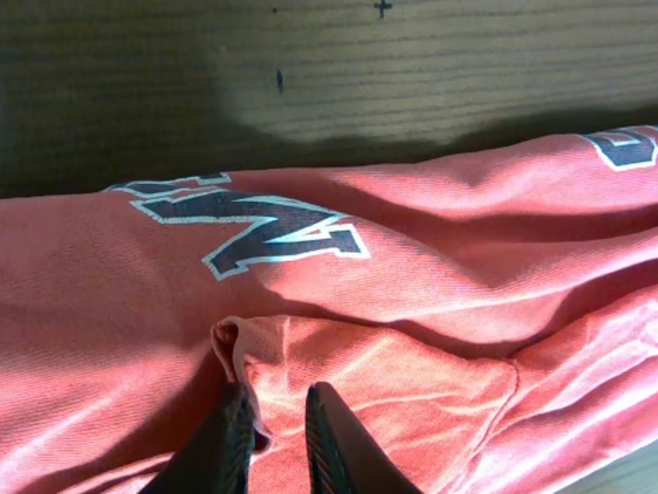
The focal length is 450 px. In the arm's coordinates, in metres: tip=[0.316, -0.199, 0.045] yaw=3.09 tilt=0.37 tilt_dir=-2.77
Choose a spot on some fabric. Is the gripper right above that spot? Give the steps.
Fabric: at (490, 301)
Where the gripper would land: (249, 359)
Error right in the picture ~ 0.079 m
Error up in the picture ~ 0.004 m
Picture right, in the arm's axes = (cos(yaw), sin(yaw)) = (cos(3.09), sin(3.09)) = (-0.999, 0.052)
Picture up, in the arm's axes = (-sin(yaw), cos(yaw)) = (-0.052, -0.999)
Move = error right * picture right + error up * picture up = 0.079 * (-0.999, 0.052) + 0.004 * (-0.052, -0.999) = (-0.079, 0.000) m
Goal = tip + move = (0.316, -0.199) + (-0.079, 0.000) = (0.237, -0.199) m
Distance to move = sqrt((-0.079)**2 + 0.000**2) = 0.079 m
Lined up (within 0.02 m)? 0.079 >= 0.02, so no
